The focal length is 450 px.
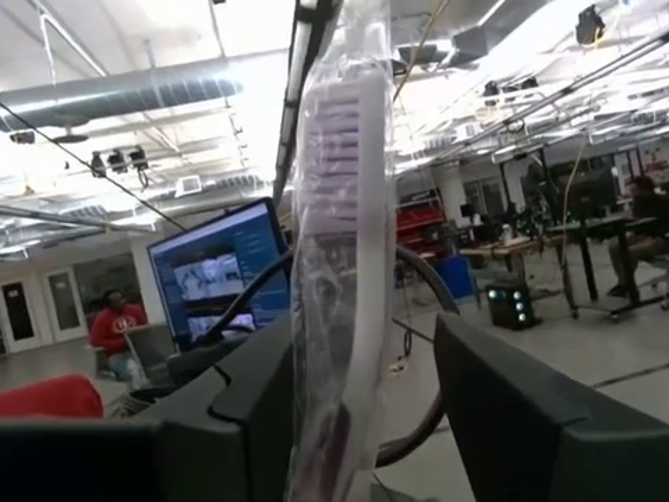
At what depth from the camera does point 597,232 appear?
4.710 meters

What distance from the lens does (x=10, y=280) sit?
17.189 ft

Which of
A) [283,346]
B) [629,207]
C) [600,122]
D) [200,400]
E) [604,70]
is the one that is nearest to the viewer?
[200,400]

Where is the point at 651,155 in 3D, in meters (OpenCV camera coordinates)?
(4.048, -1.220, 5.793)

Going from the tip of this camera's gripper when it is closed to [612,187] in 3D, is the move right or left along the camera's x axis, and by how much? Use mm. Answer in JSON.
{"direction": "right", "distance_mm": 2814}

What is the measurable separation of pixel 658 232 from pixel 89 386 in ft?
17.206

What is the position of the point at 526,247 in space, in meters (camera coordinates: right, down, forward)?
(2.210, -0.040, 5.239)

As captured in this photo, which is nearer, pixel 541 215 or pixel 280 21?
pixel 280 21

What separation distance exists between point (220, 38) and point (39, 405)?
10.298 feet

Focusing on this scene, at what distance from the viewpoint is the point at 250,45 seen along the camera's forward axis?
385.3 centimetres

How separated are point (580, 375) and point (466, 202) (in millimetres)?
3078

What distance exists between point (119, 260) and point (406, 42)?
13.671 ft

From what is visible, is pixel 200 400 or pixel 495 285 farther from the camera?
pixel 495 285

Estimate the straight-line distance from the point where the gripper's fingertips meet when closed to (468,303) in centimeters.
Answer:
631.3

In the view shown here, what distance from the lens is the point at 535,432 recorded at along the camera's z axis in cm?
6.3

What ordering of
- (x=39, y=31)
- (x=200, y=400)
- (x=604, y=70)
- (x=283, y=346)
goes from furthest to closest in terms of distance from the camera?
(x=604, y=70)
(x=39, y=31)
(x=283, y=346)
(x=200, y=400)

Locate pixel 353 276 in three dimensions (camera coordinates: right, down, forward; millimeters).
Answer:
(3, 5, 80)

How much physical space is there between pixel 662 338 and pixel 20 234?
266.23 inches

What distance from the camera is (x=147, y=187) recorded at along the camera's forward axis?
216.41 inches

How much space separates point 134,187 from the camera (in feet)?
17.861

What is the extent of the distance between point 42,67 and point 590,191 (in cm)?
517.1

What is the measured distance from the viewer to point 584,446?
0.177 ft

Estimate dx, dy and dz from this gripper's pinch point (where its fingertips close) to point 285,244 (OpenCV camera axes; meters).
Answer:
(-0.119, -0.033, 0.893)

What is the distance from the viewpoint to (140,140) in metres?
5.094

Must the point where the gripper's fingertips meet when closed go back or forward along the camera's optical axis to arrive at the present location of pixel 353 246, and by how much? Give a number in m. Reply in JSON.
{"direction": "back", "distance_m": 0.030}

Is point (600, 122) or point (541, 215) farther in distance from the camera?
point (600, 122)

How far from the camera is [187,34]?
11.693 feet
